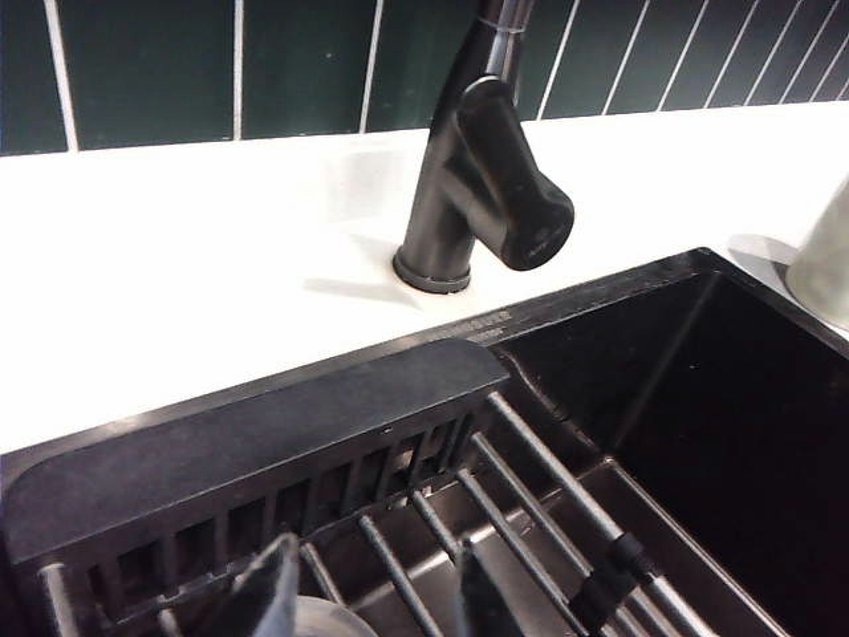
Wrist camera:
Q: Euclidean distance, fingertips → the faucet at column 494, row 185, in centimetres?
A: I estimate 18 centimetres.
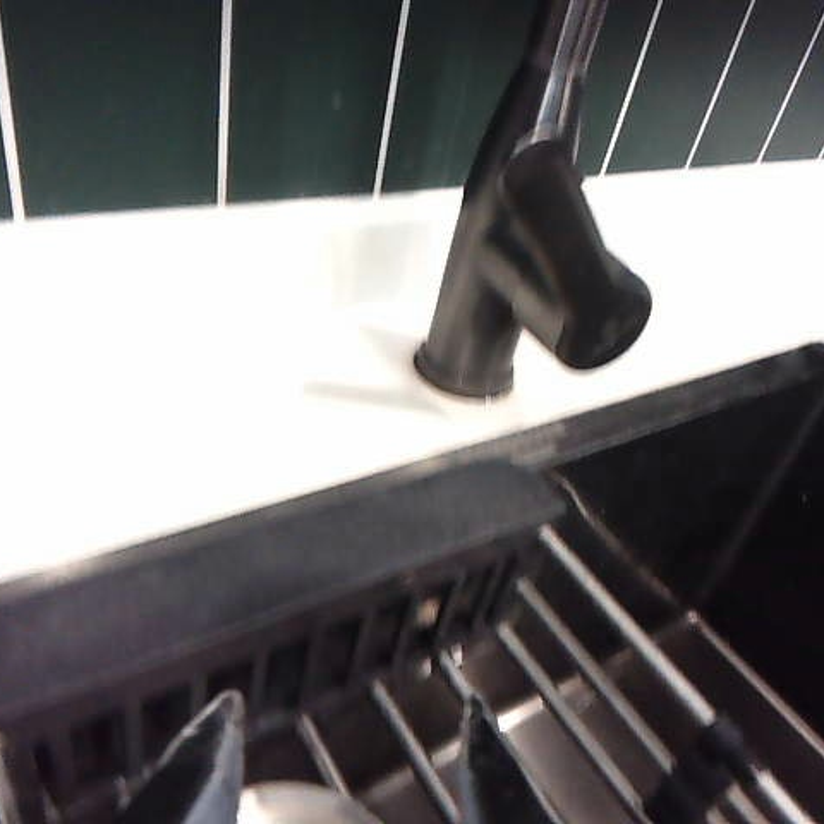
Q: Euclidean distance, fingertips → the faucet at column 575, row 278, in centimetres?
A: I estimate 19 centimetres.
